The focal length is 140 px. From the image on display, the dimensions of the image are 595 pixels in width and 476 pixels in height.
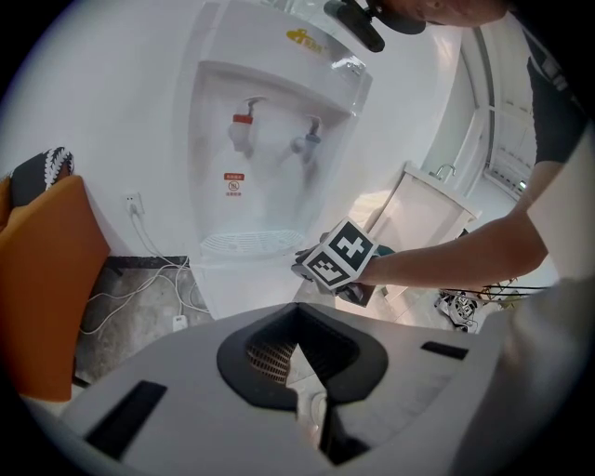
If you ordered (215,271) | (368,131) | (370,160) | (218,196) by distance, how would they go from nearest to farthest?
1. (218,196)
2. (215,271)
3. (368,131)
4. (370,160)

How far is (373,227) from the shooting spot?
0.948m

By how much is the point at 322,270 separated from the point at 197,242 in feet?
0.762

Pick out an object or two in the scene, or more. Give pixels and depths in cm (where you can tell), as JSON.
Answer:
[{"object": "white water dispenser", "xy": [271, 139]}, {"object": "white panel", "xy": [423, 209], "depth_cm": 65.0}]

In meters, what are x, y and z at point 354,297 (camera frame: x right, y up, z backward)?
(0.117, -0.123, -0.252)

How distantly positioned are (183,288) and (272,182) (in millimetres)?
671

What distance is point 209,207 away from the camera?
9.23 inches

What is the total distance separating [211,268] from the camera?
28.7 centimetres

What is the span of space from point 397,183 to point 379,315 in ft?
2.828

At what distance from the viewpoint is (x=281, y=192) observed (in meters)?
0.282

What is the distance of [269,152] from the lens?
0.222 meters

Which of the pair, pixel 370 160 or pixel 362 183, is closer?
pixel 370 160

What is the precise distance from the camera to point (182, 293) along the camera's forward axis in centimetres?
52.6

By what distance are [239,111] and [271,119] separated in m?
0.067

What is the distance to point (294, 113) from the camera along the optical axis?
187 mm

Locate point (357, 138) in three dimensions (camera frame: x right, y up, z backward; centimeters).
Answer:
(26.3, 41.8, -49.8)

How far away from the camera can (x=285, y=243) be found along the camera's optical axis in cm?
32.7

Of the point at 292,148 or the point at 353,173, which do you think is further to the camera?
the point at 353,173
